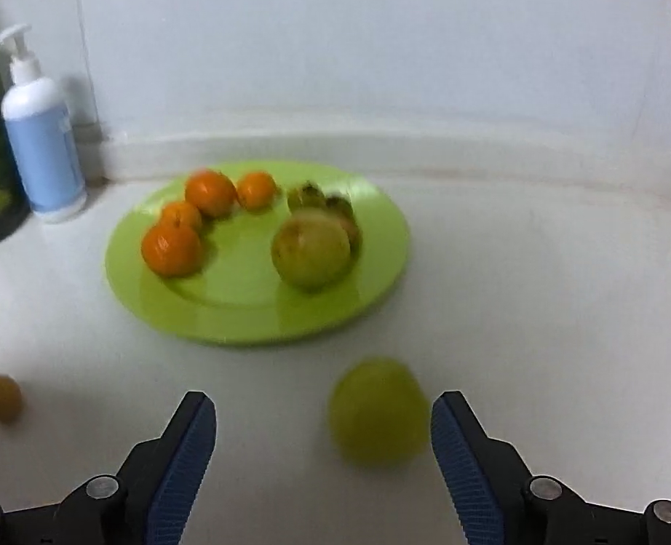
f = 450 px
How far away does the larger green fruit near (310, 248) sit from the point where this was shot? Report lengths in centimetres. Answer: The estimated depth of the larger green fruit near (310, 248) from the camera is 26.3cm.
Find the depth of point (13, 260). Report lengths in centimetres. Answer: The camera depth at point (13, 260) is 31.7cm.
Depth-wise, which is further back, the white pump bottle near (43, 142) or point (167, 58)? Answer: In this photo, of the white pump bottle near (43, 142) and point (167, 58), the more distant one is point (167, 58).
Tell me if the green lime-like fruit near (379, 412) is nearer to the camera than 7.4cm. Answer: no
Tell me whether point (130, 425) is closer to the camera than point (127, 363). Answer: yes
